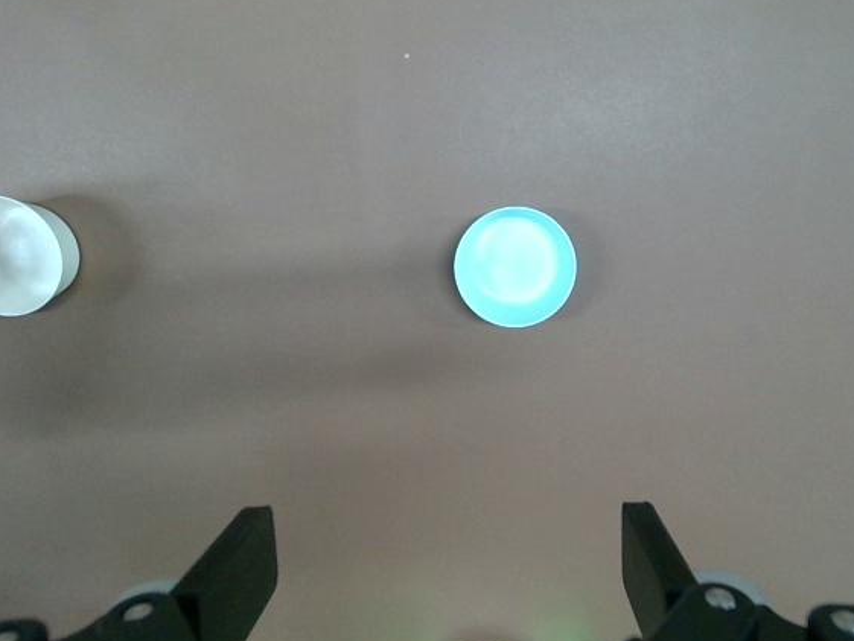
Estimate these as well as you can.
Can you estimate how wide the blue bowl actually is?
roughly 12.2 cm
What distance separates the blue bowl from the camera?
roughly 61.0 cm
